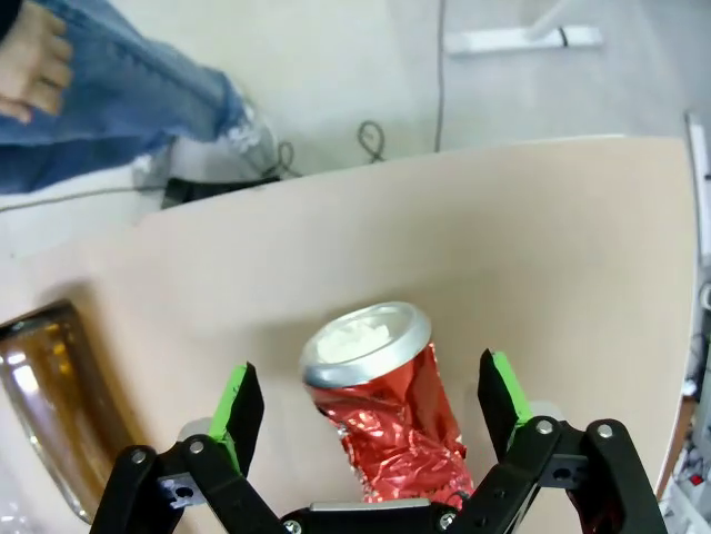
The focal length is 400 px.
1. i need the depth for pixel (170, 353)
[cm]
17.7cm
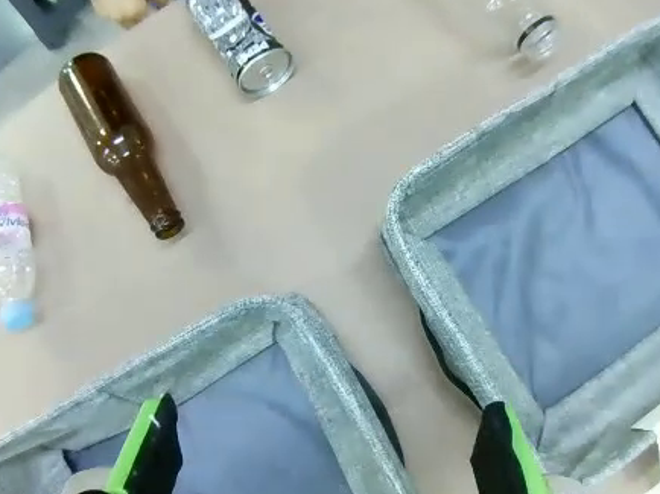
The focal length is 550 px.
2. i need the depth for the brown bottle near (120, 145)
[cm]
42.1cm
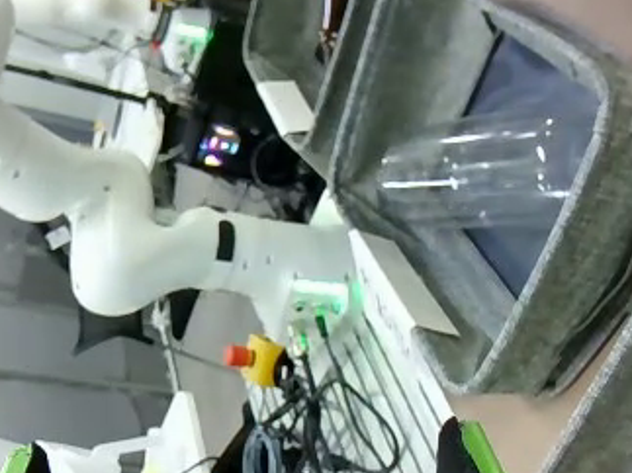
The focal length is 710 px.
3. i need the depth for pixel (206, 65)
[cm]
209.4cm
